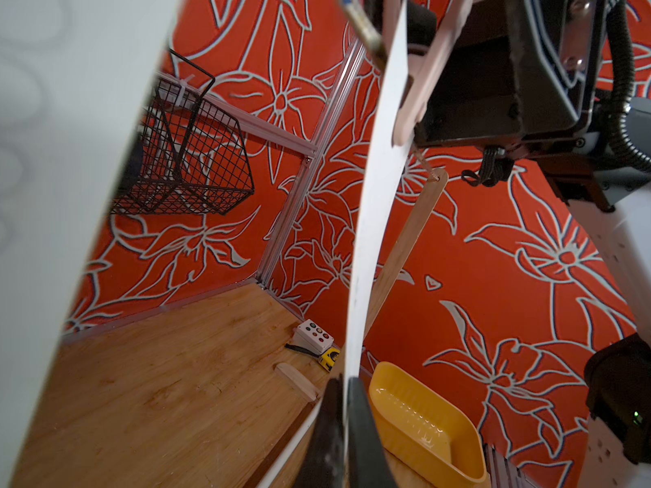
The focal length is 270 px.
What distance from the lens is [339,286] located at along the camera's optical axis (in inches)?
31.06

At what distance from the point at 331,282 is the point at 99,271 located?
507mm

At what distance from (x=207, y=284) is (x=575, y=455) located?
0.913m

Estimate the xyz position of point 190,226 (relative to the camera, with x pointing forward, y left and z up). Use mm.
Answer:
(577, 270, 34)

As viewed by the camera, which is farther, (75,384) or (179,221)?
(179,221)

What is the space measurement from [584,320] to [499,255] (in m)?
0.203

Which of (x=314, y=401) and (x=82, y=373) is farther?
(x=314, y=401)

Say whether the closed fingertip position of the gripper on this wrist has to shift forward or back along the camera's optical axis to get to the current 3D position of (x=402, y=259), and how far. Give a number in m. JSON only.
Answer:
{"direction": "forward", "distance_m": 0.329}

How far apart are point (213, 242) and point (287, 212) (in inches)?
9.31

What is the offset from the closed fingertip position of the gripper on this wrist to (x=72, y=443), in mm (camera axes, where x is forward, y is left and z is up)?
(258, 305, -172)

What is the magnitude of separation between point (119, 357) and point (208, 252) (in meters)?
0.248

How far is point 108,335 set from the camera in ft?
1.607

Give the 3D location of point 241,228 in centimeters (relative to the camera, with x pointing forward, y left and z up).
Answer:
(71.0, 20.8, 3.8)

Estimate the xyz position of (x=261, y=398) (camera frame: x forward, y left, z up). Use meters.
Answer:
(0.505, 0.112, -0.257)

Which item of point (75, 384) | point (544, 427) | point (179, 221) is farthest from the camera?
point (544, 427)

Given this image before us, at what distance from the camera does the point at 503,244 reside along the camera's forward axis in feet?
1.935

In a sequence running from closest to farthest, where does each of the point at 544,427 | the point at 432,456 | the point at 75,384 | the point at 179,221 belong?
the point at 75,384, the point at 432,456, the point at 179,221, the point at 544,427

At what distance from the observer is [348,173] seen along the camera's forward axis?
2.435ft

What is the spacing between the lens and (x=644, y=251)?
0.196m

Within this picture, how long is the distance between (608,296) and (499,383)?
287 mm

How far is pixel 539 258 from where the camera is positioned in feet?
1.840

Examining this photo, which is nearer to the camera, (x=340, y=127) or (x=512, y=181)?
(x=512, y=181)

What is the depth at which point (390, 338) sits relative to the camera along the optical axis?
735 millimetres

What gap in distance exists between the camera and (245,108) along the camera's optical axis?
52.6cm

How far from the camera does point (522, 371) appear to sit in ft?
1.962

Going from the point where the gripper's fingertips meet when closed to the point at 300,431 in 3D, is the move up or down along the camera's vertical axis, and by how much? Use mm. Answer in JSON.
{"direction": "down", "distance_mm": 238}

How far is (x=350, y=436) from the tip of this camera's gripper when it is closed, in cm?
2.6
